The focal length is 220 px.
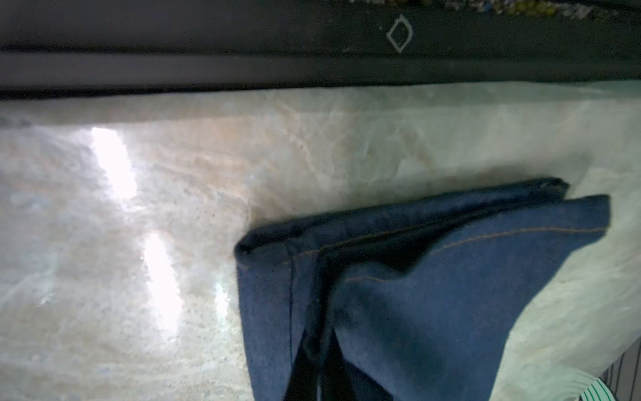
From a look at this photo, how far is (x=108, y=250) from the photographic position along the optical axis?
2.92 inches

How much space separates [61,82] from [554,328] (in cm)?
36.0

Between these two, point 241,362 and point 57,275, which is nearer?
point 57,275

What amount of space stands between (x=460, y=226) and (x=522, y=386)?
0.32m

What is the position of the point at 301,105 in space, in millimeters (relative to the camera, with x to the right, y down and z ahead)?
(-5, -29, 71)

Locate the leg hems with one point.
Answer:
(433, 243)

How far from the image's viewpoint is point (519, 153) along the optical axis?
102 mm

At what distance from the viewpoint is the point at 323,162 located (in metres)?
0.08

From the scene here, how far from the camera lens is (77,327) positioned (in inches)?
3.30

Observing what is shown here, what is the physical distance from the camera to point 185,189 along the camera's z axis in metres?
0.07

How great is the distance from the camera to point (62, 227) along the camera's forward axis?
6.8cm

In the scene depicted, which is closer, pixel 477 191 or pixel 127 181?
pixel 127 181

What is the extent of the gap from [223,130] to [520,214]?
0.13m

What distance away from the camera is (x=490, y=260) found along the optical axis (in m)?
0.12

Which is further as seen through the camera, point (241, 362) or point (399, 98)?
point (241, 362)

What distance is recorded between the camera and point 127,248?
7.6 centimetres

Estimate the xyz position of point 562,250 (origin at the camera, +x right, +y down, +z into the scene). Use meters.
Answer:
(0.139, 0.024, 0.126)

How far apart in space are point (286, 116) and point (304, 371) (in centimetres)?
7.3
